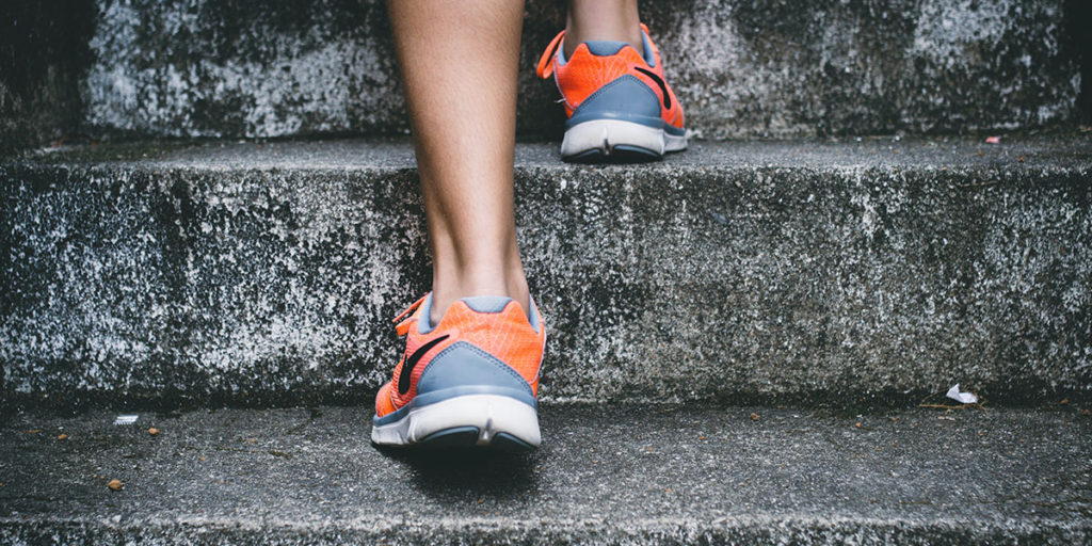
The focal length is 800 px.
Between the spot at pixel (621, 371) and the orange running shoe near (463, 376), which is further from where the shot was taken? spot at pixel (621, 371)
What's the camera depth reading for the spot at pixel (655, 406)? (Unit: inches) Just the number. 25.3
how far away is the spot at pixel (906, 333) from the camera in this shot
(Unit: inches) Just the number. 25.1
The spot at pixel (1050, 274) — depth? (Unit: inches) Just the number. 24.6
